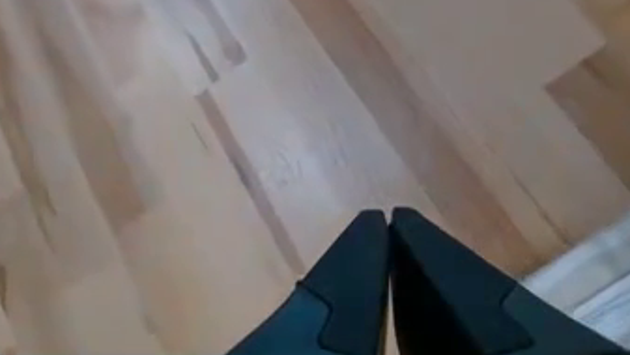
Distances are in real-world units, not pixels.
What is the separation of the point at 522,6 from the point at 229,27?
0.19 meters

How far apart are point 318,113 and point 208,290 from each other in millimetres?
124

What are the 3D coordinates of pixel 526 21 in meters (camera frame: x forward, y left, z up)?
(0.345, -0.124, 0.092)

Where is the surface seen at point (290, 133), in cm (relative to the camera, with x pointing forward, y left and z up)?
(37.1, 1.5, 2.7)

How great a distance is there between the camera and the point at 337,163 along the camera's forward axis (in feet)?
1.18

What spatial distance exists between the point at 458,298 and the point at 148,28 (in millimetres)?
390

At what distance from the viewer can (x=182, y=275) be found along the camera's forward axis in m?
0.37

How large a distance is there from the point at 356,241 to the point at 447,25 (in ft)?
0.97

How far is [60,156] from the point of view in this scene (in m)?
0.41

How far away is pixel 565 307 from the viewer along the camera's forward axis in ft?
0.98

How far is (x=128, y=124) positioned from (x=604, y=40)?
0.30 m

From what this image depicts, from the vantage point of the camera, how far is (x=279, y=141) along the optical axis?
0.37 metres

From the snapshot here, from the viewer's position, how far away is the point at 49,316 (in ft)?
1.28

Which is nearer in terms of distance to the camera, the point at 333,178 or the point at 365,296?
the point at 365,296

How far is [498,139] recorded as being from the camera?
0.34 metres

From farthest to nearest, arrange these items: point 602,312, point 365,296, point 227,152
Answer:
point 227,152 > point 602,312 > point 365,296

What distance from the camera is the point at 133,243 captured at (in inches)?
15.14

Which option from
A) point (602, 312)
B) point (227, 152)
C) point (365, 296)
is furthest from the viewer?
point (227, 152)

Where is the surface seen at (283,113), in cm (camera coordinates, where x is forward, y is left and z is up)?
(37.6, 2.0, 4.0)

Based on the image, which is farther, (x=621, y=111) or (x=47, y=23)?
(x=47, y=23)

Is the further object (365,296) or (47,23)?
(47,23)

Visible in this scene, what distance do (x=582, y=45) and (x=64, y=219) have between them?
0.34 metres

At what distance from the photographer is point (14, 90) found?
439 mm
